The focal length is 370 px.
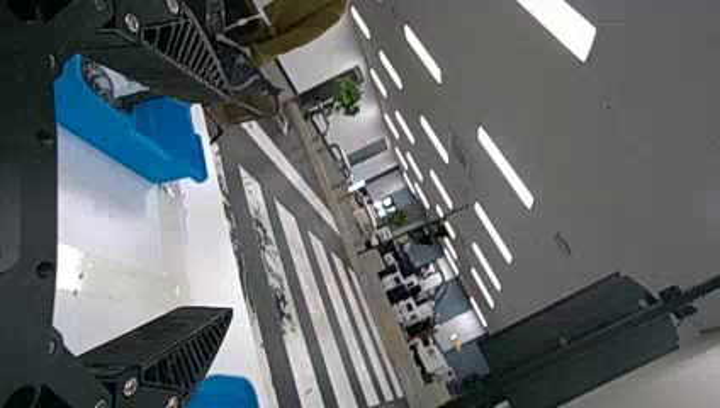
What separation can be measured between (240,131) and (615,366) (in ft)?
12.418

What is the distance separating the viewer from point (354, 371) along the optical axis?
383.9 centimetres

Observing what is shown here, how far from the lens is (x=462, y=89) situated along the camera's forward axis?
486.5 centimetres

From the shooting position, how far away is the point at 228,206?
9.113ft

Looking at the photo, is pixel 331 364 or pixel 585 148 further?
pixel 331 364

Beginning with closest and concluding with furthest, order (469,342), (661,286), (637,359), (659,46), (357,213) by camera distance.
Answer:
(637,359) < (659,46) < (661,286) < (357,213) < (469,342)

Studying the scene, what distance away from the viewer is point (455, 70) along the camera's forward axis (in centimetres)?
482.9

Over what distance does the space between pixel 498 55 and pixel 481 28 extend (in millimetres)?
346

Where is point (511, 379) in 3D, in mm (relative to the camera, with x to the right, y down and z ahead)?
(567, 690, 1421)

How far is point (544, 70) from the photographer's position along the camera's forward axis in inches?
118.58

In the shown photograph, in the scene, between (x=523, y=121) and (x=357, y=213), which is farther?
(x=357, y=213)

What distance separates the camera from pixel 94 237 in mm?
421

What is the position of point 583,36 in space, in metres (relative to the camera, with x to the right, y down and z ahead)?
(1.402, -1.069, 2.357)

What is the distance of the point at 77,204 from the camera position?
41.9 centimetres

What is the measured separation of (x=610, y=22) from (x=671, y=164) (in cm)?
92.2

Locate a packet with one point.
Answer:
(97,80)

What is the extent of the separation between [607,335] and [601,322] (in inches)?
2.97

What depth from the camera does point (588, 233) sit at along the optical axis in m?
3.528
